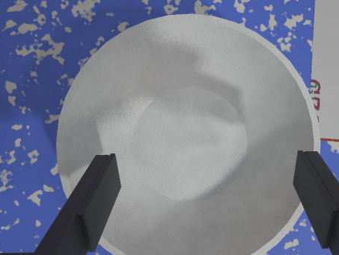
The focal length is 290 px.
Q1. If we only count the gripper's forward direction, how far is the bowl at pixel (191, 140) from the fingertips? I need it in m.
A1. Still 0.035 meters.

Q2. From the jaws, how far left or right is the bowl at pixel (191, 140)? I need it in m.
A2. Around 0.008 meters left.

